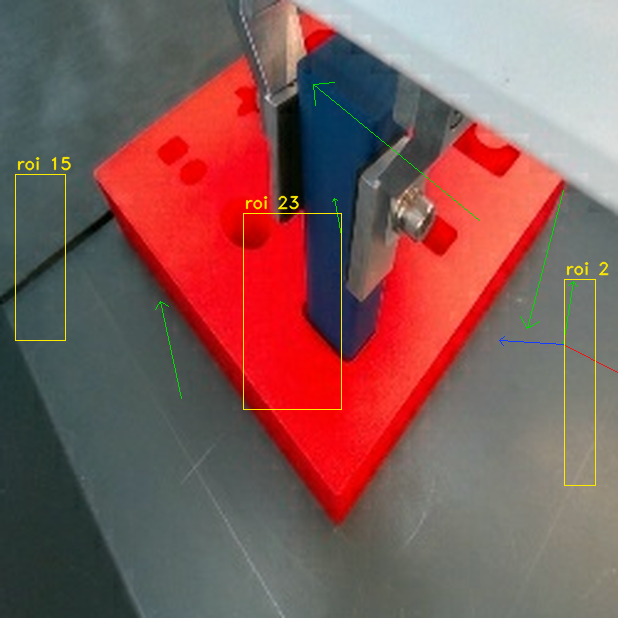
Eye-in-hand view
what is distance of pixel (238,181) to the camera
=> 24.8 cm
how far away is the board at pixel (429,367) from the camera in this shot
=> 18.7 cm
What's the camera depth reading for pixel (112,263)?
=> 29.1 cm
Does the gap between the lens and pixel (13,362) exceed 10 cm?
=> yep
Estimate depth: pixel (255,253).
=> 22.2 cm
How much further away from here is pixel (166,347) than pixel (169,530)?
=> 5.0 cm
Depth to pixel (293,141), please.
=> 13.6 cm
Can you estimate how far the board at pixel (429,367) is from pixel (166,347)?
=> 16.8 cm
